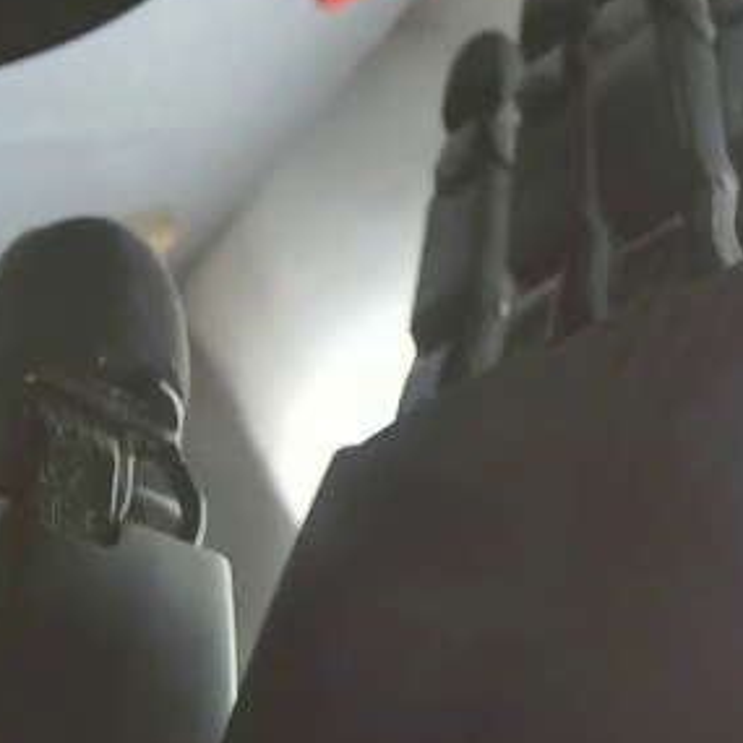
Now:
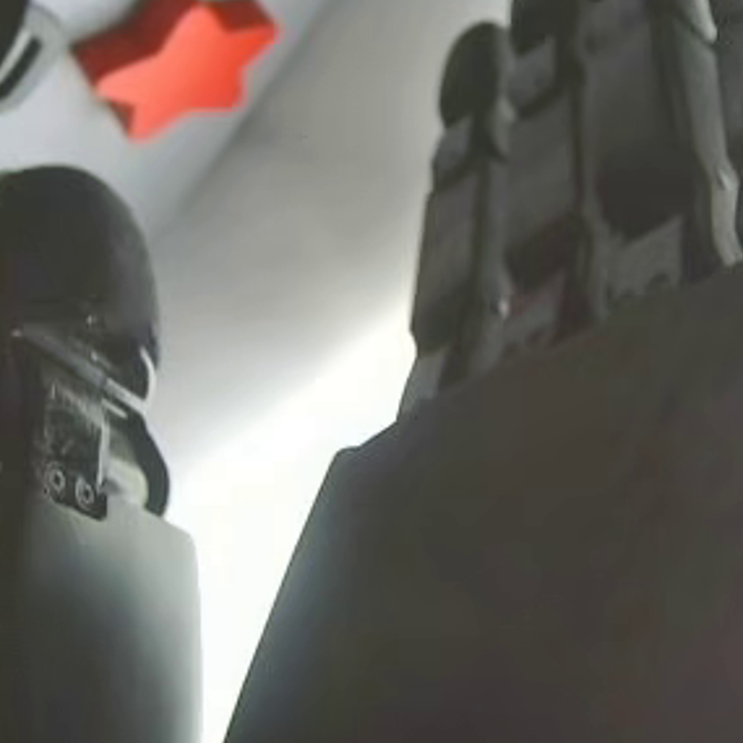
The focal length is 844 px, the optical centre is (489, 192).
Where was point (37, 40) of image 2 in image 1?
out of view
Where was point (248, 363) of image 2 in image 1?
[400, 246]
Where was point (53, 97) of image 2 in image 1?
out of view
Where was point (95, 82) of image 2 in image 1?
out of view
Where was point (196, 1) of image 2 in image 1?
out of view
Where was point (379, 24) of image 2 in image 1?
out of view
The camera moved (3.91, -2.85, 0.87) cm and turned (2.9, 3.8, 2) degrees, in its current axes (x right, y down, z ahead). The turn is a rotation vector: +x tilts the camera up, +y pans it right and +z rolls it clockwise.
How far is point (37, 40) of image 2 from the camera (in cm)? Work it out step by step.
Match in image 1: out of view, so can't triangulate
Estimated depth ≈ 20.5 cm
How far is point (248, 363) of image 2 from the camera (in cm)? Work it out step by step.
Match in image 1: (400, 246)
Lens distortion: small
Without the rotation = (400, 246) rotated by (-2.9, -3.8, -2) degrees = (345, 294)
Shift in x = 345 − 248 = 97 px
Pixels from centre = 345 − 489 = -144 px
Depth = (focal length × move right − pixels from centre × move ahead) ÷ shift = (844 × 3.91 − (-144) × 0.87) ÷ 97 = (3300.04 − (-125.28)) ÷ 97 = 3425.32 ÷ 97 = 35.3 cm
